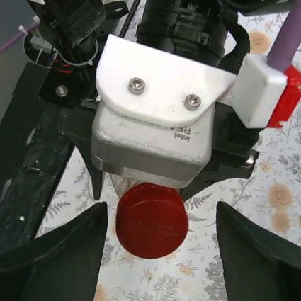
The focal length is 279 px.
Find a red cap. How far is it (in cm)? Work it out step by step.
Location: (151, 221)
Endpoints: (116, 217), (188, 225)
Span in the image = √((188 − 116)² + (225 − 217)²) = 72 px
True span ≈ 3.7 cm
Depth = focal length × true span / span in the image = 279 × 3.7 / 72 = 14.3 cm
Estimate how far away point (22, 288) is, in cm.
6.2
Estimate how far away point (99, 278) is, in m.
0.41
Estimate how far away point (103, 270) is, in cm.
40.9
